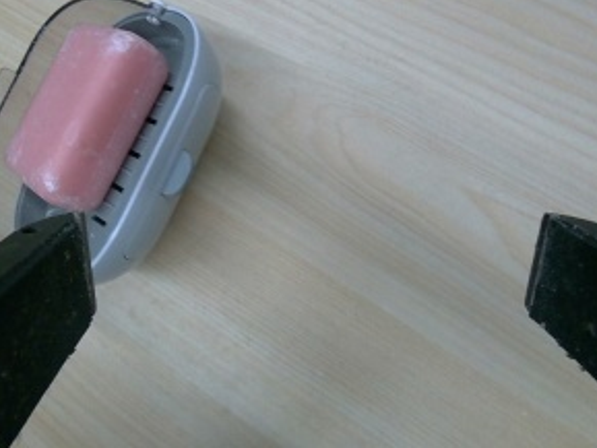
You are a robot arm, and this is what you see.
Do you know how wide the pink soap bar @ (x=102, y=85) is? The real width of the pink soap bar @ (x=102, y=85) is roughly 4.7 centimetres.
